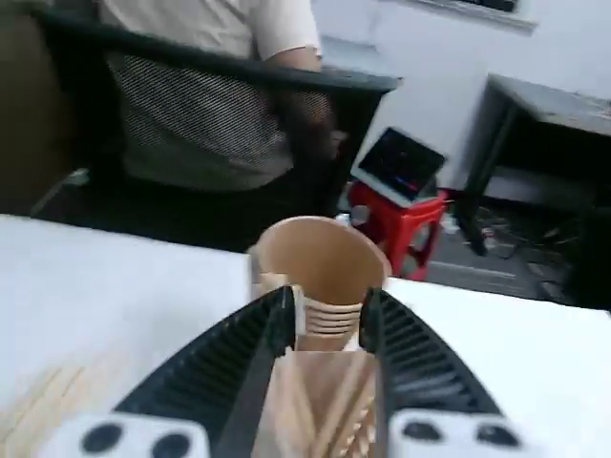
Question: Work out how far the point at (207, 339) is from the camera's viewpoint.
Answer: 4.1 inches.

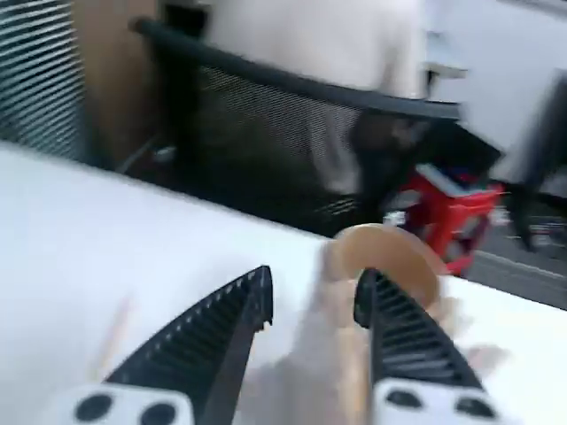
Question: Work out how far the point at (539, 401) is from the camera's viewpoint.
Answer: 15.9 inches.

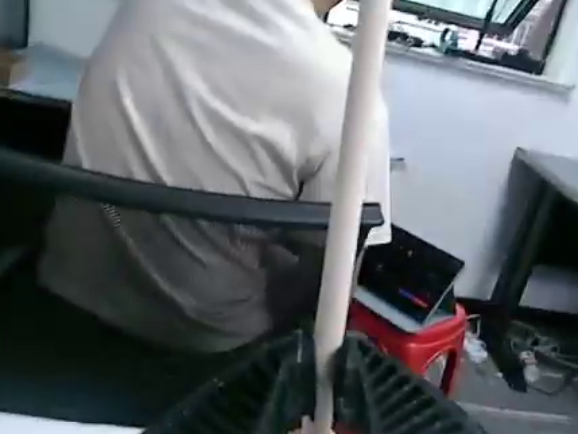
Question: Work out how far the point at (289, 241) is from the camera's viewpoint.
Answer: 28.6 inches.

